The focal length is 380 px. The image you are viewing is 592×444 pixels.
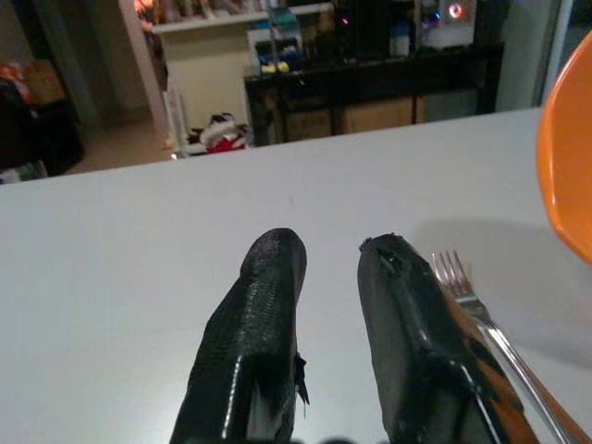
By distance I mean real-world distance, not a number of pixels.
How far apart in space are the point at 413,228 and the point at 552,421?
219 mm

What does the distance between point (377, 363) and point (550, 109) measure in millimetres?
222

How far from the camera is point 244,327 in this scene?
62 millimetres

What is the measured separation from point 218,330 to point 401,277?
0.117ft

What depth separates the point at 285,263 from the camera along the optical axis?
0.078 m

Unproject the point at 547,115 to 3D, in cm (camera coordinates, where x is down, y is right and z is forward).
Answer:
(-6.5, 14.9, 22.4)

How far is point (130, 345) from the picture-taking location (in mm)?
304

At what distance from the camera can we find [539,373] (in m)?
0.241

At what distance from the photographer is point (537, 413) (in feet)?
0.701

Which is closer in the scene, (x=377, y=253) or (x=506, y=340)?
(x=377, y=253)

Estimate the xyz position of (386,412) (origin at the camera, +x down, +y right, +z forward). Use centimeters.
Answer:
(3.7, 1.7, 7.3)

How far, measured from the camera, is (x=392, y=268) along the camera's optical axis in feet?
0.250

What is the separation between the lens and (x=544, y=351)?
25.4 cm

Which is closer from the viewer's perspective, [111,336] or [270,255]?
[270,255]

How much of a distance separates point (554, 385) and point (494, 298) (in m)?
0.080

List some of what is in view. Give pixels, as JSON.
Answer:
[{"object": "fork", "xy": [481, 324]}]

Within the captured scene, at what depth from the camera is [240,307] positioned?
2.64 inches

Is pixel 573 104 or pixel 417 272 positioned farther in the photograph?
pixel 573 104
